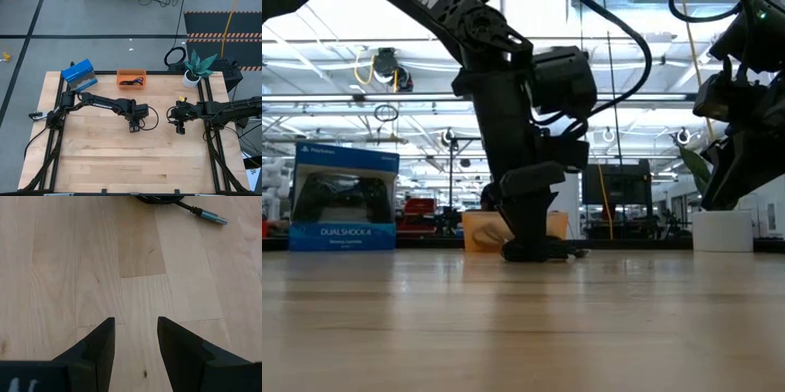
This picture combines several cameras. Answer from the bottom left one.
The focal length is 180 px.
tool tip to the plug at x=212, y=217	0.16 m
